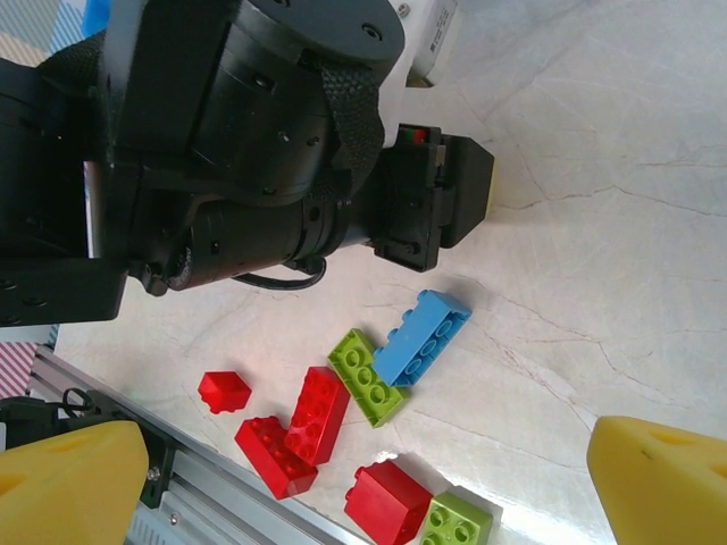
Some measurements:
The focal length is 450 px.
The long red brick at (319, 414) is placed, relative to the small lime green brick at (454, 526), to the left in this shot.
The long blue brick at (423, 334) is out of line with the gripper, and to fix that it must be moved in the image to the left.
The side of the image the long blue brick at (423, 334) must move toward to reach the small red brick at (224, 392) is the left.
